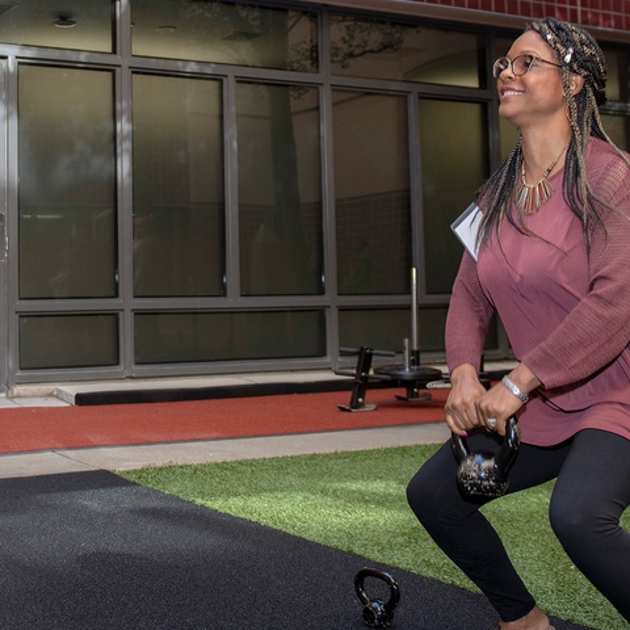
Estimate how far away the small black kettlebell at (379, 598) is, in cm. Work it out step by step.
Opposite edges: (376, 567), (376, 629)
True size ≈ 16.8 cm
Apparent size = 629 - 567 = 62 px
Focal length ≈ 1070 px
Distance = focal length · true size / apparent size = 1070 · 16.8 / 62 = 289.9 cm
